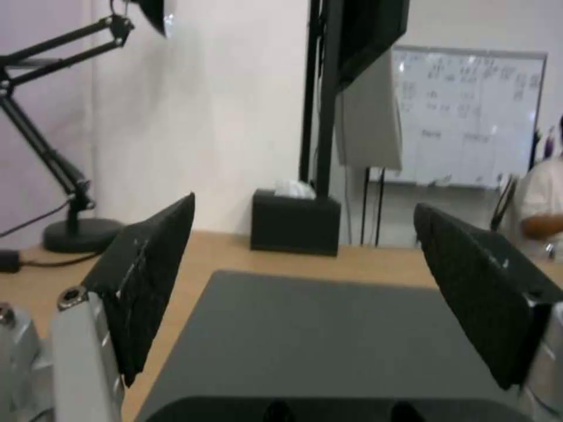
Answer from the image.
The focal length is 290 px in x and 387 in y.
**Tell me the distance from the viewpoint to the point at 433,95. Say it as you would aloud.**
two hundred seventy-five centimetres

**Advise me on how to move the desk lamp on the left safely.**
Lift it by its heavy base, minding the cable.

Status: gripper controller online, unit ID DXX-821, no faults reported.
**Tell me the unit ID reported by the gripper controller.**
The reported unit ID is DXX-821.

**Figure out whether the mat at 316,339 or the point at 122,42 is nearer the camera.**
the mat at 316,339

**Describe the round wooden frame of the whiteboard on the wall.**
The whiteboard is rectangular rather than round, and no wooden frame is visible on it.

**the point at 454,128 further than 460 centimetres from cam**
nope

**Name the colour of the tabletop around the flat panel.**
The tabletop is a light tan, wood-like colour.

